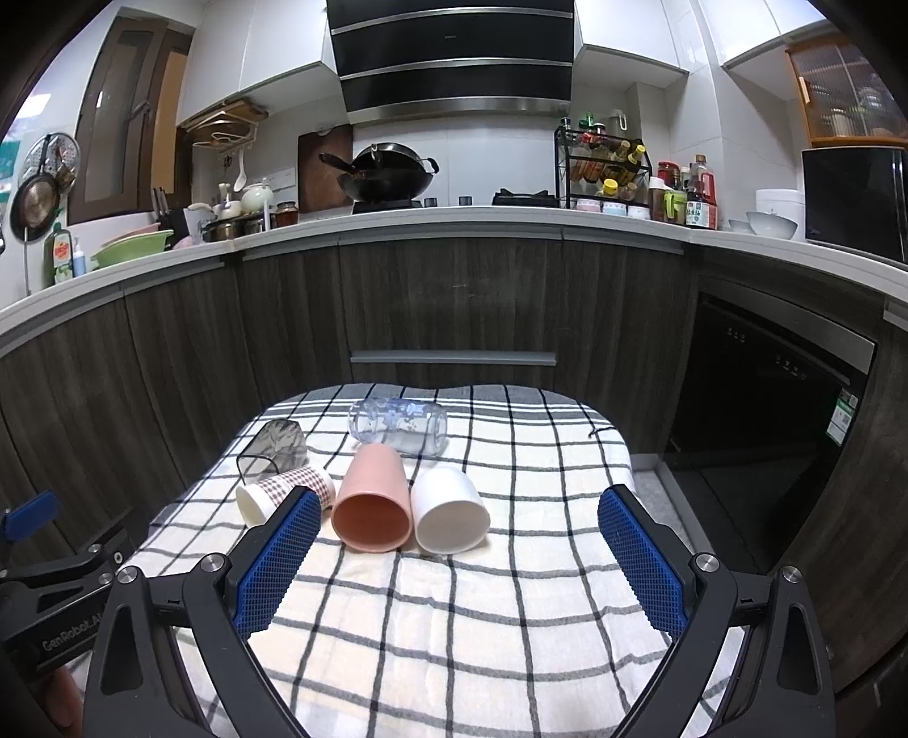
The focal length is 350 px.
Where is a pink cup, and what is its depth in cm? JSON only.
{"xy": [373, 519], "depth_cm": 31.8}
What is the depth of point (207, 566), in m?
0.061
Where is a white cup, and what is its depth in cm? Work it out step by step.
Position in the image: (449, 511)
Endpoints: (413, 514), (483, 504)
Size in the image = √((483 − 413)² + (514 − 504)²) = 71 px
Actual size ≈ 6.0 cm
Depth = focal length × actual size / size in the image = 350 × 6.0 / 71 = 29.6 cm
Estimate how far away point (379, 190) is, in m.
0.961
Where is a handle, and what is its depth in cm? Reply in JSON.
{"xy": [326, 157], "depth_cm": 73.7}
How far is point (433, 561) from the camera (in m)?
0.294
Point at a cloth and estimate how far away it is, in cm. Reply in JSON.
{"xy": [525, 634], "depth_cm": 22.0}
